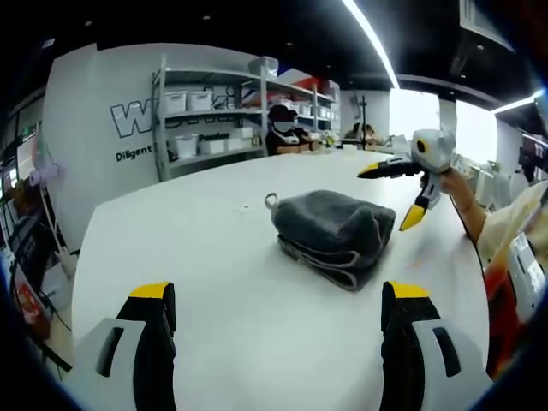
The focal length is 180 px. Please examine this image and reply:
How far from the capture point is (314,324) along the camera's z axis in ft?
0.558

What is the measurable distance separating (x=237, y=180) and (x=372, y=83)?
6356mm

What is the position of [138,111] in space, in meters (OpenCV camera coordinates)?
(-1.809, -1.218, 1.602)

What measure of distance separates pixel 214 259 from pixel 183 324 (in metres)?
0.130

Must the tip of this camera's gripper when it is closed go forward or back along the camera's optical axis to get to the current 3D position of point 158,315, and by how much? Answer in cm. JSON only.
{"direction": "back", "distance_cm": 6.2}

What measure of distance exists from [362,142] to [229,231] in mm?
2361

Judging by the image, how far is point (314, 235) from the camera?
235mm

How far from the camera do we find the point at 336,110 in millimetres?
4668

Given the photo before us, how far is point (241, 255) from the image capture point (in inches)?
11.47

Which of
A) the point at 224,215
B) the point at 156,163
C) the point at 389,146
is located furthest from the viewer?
the point at 389,146

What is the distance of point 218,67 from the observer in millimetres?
2246

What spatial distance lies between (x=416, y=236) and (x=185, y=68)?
7.902 feet

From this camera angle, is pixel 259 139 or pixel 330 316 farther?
pixel 259 139

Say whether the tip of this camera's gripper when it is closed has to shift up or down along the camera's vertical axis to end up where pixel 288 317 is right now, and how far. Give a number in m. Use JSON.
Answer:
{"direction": "down", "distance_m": 0.079}

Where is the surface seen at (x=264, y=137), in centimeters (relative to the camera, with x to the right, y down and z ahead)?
(-19.9, -101.4, 257.8)

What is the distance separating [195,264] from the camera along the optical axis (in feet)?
0.878

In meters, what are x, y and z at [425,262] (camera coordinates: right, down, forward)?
(0.263, 0.101, 0.230)

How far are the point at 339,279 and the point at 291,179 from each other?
0.526 m

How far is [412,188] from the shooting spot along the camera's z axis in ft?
1.973

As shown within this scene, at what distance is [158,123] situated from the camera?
185.8cm

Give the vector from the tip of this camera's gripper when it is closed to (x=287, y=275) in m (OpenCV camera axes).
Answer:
(0.017, 0.050, 0.125)

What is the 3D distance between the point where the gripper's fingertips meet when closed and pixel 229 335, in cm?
10.9

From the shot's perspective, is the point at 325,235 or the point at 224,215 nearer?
the point at 325,235

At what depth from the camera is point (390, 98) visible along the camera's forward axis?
4.346 meters

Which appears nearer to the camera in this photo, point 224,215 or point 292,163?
point 224,215

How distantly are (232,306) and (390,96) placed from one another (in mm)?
6677

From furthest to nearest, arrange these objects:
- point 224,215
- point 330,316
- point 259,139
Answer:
1. point 259,139
2. point 224,215
3. point 330,316
